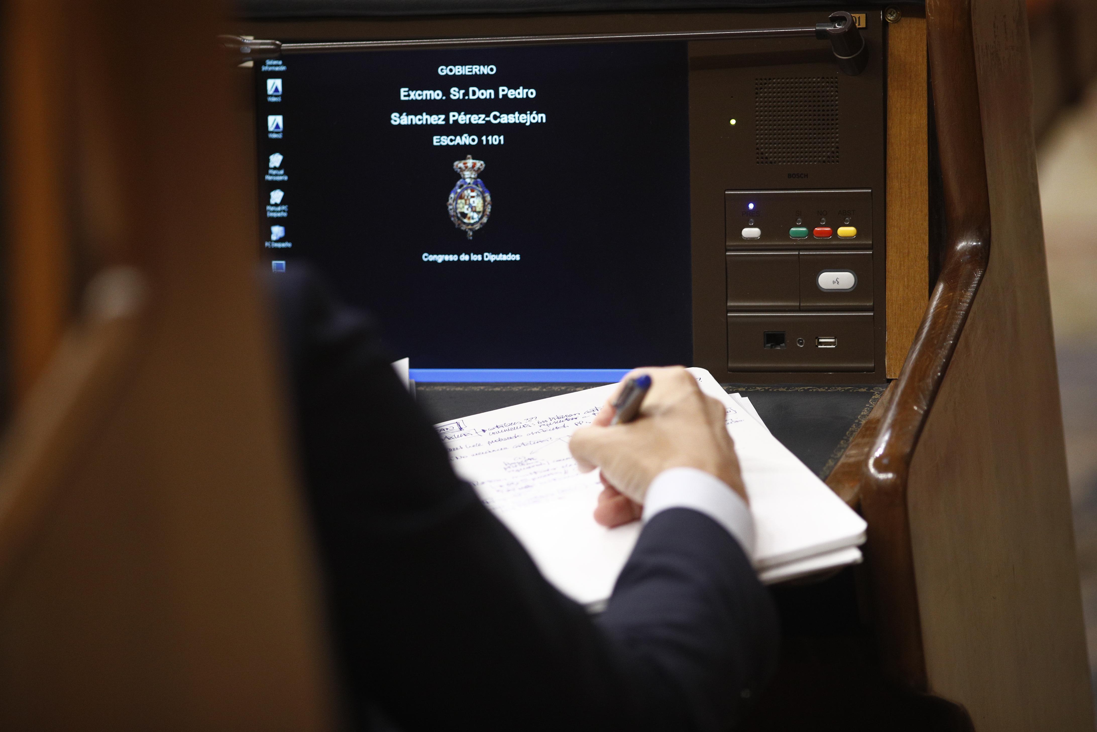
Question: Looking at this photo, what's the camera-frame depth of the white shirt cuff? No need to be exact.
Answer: 772mm.

